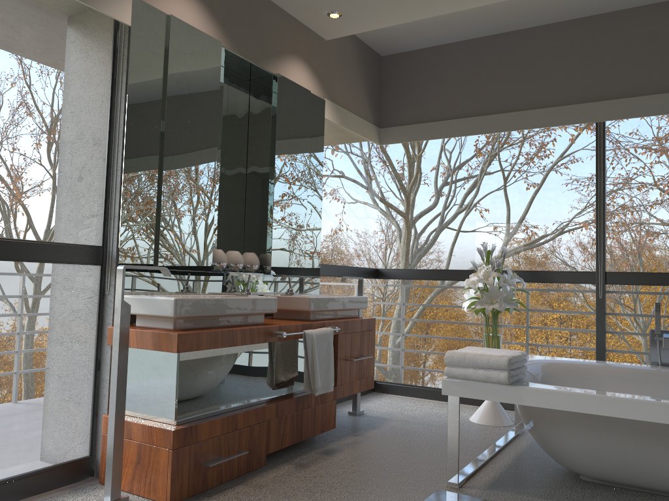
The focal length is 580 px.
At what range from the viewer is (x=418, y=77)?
503 cm

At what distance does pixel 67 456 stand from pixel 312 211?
373cm

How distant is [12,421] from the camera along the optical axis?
638 centimetres

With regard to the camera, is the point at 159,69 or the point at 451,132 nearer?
the point at 159,69

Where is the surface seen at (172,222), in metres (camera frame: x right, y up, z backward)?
(-0.84, 0.11, -3.01)

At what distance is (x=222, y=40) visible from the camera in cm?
340

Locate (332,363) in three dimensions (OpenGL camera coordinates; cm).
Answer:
(-1, -68, -334)

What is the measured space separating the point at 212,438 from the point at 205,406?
5.6 inches

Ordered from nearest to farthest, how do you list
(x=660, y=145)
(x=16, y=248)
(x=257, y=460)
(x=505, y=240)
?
(x=16, y=248), (x=257, y=460), (x=660, y=145), (x=505, y=240)

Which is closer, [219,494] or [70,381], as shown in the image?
[219,494]

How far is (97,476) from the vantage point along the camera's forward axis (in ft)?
8.84

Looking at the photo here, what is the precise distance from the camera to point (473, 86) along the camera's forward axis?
188 inches

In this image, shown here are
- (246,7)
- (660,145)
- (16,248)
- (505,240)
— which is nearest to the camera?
(16,248)

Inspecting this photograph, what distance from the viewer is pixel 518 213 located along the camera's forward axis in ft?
21.3

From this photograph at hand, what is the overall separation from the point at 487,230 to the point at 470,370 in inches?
169

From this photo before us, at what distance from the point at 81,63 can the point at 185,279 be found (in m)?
4.93

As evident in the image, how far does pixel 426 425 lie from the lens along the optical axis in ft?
12.8

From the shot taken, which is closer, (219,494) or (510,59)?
(219,494)

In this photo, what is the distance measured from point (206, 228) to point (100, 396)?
103 centimetres

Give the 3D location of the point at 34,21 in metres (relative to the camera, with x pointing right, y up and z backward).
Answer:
(-3.63, 2.71, -7.01)

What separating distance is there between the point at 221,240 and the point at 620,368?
8.34 ft

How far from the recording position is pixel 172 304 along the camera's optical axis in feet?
8.24

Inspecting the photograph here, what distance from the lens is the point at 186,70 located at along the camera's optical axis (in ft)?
10.2
